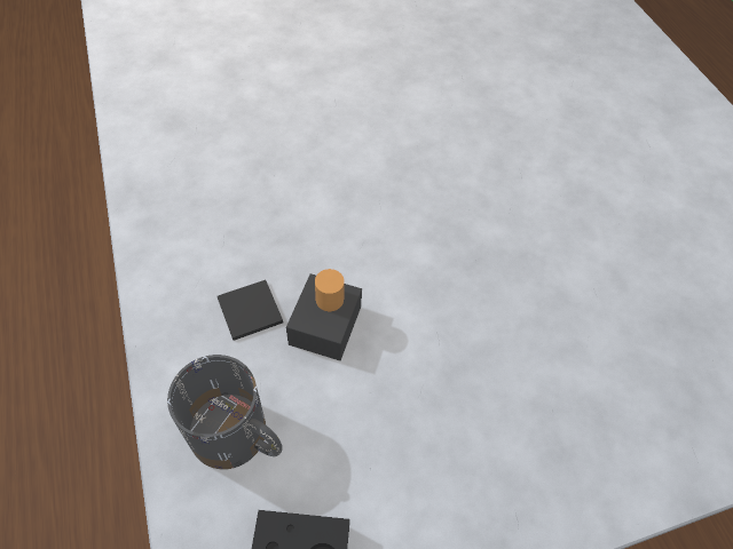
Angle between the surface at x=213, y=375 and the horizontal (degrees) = 90
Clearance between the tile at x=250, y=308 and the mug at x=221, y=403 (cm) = 6.4
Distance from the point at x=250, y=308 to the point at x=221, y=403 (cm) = 11.5
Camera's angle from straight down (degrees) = 34
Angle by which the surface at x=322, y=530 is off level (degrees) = 0
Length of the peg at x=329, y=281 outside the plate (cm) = 3.6
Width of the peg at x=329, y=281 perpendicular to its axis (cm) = 3.0
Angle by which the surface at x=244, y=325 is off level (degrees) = 1
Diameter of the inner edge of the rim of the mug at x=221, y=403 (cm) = 7.2
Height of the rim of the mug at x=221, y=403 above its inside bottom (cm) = 8.7
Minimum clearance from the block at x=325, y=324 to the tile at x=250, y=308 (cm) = 1.5
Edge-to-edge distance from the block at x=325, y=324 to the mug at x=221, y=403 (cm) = 7.4
